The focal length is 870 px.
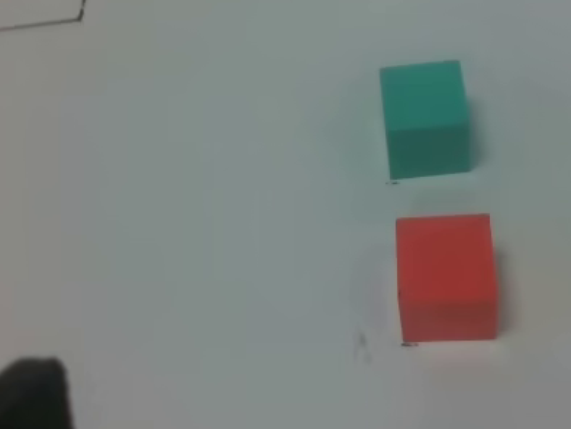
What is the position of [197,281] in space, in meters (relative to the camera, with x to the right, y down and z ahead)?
(-0.040, 0.030, 0.401)

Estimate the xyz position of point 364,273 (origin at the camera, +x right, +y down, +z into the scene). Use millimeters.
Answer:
(35, 26, 389)

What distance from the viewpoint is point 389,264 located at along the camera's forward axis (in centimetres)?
39.0

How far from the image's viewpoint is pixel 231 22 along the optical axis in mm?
502

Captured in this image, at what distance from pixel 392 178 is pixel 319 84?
7.7 cm

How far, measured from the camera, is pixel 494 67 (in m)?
0.447

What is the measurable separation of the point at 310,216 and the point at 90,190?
115 mm

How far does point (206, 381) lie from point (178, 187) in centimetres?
10.7

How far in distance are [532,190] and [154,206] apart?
7.14 inches

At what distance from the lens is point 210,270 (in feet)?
1.326

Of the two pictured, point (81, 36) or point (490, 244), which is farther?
point (81, 36)

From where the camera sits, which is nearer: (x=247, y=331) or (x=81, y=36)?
(x=247, y=331)

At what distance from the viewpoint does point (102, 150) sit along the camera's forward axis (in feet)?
1.507

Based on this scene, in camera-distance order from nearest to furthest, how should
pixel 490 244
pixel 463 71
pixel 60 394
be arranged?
pixel 60 394 → pixel 490 244 → pixel 463 71

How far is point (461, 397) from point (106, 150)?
0.224 metres

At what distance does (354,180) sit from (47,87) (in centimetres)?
18.9

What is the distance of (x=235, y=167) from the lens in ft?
1.438

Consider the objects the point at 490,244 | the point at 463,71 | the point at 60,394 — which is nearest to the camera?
the point at 60,394

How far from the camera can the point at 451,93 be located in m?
0.395

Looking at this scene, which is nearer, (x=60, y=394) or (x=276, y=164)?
(x=60, y=394)

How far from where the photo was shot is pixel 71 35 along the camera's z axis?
0.517 meters

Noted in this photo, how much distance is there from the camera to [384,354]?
364mm

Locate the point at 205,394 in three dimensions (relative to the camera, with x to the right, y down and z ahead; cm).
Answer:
(-3.3, 7.4, 36.8)
